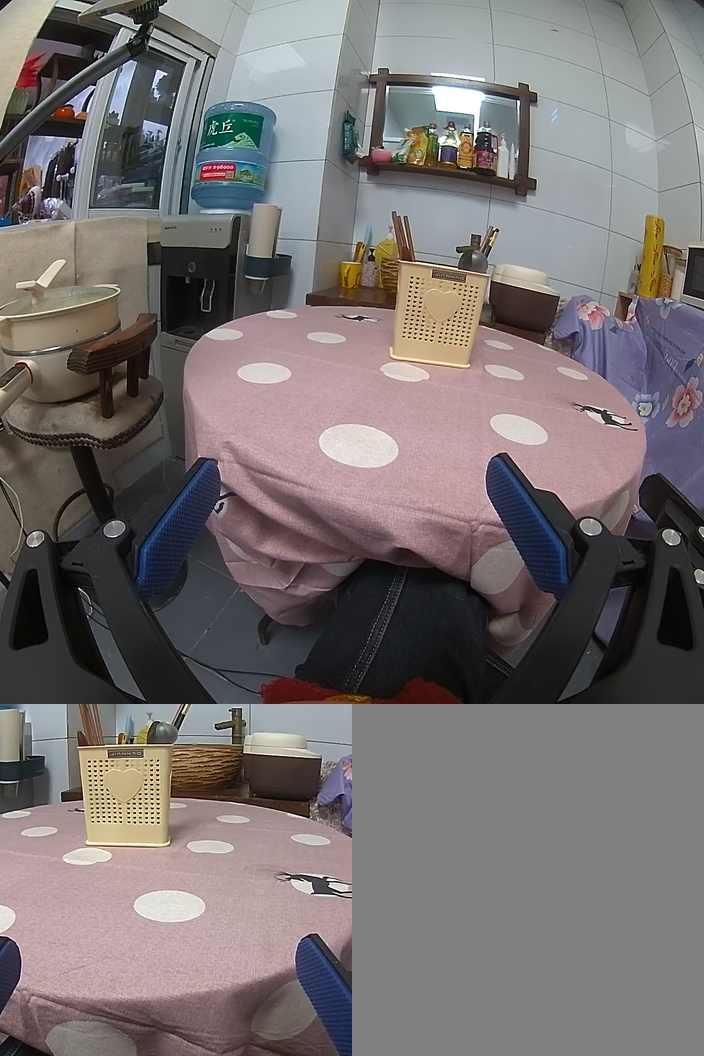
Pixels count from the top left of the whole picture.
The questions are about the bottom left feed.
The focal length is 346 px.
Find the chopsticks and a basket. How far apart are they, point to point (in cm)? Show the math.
Chopsticks: pixel (89, 723), depth ≈ 54.8 cm
Basket: pixel (125, 795), depth ≈ 51.3 cm
Offset across the image ≈ 14.4 cm
Depth offset = 54.8 − 51.3 = 3.5 cm
Total distance = √(offset across the image² + depth offset²) = √(14.4² + 3.5²) = 14.8 cm
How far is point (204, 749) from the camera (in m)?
1.008
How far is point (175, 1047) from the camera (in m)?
0.218
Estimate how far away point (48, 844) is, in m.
0.547
